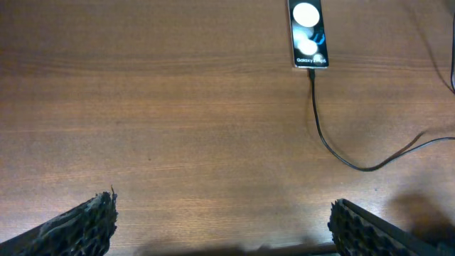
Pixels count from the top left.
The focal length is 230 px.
**gripper has to go left to reach the phone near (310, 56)?**
no

**Determine the axial distance between the fingertips and the phone.**
40 cm

